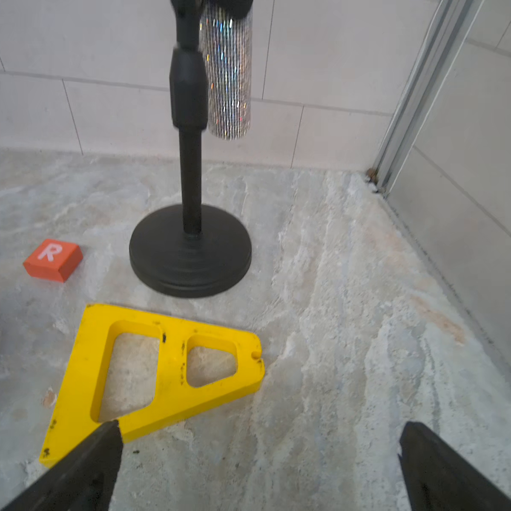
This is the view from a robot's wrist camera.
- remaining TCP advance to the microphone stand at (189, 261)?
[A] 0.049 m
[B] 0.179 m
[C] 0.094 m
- [B] 0.179 m
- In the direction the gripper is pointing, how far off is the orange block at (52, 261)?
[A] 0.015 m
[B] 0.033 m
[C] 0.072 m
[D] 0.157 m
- [D] 0.157 m
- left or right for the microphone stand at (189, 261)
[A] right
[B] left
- [B] left
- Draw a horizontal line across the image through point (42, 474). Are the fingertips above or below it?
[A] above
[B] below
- [A] above
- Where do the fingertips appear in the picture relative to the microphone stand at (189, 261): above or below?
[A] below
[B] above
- [A] below
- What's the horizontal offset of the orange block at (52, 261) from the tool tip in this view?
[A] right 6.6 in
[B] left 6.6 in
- [B] left 6.6 in
